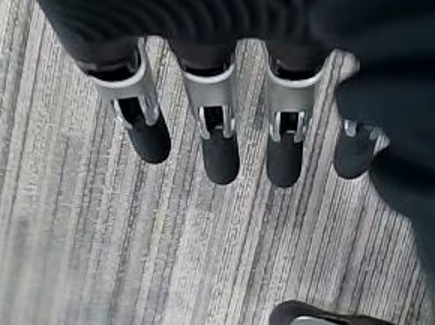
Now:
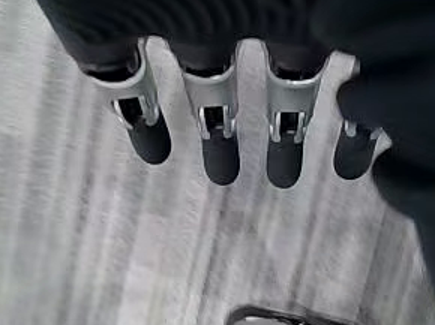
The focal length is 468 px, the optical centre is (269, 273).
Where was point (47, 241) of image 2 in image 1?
[101, 237]
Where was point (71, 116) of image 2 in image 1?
hidden
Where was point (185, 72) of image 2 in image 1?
on the gripper
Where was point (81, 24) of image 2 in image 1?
on the gripper
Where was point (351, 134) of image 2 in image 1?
on the gripper
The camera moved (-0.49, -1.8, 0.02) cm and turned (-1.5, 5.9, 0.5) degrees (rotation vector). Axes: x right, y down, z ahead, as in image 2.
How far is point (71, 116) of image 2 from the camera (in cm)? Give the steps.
Match in image 1: hidden, so can't triangulate
Depth by eye ≈ 48.1 cm
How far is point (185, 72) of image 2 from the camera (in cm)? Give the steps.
Match in image 1: it moves with the camera, so can't triangulate
Depth by eye ≈ 15.2 cm
